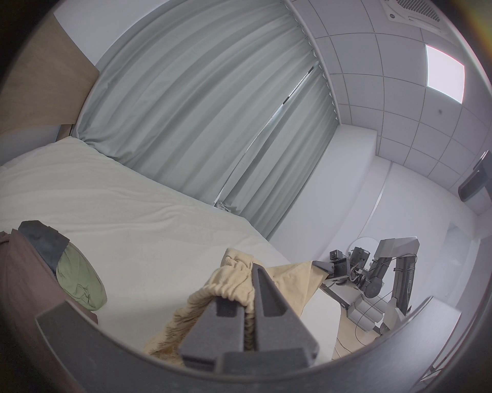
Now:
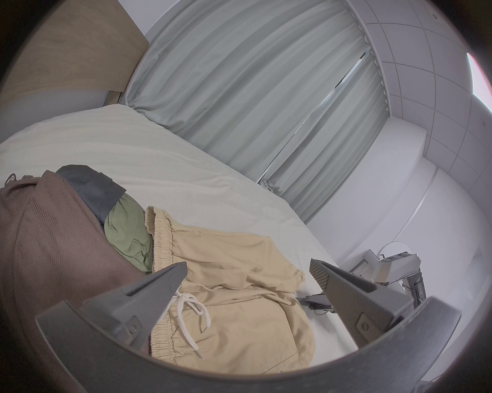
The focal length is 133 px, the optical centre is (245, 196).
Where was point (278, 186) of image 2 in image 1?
[235, 205]
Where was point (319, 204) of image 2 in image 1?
[281, 215]
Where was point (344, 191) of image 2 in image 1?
[303, 200]
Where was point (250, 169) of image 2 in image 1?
[204, 193]
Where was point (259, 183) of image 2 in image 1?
[215, 206]
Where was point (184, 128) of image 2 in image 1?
[133, 158]
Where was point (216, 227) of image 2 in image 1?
[154, 265]
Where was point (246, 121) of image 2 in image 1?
[194, 147]
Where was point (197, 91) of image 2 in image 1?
[144, 121]
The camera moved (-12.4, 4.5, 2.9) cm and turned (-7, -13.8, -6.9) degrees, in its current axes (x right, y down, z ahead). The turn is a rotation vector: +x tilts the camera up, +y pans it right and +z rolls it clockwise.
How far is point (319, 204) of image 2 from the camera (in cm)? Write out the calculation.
Same point in image 1: (281, 215)
Lens distortion: too large to triangulate
Depth by eye ≈ 199.0 cm
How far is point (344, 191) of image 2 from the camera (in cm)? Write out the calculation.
Same point in image 1: (303, 200)
Lens distortion: too large to triangulate
Depth by eye ≈ 187.3 cm
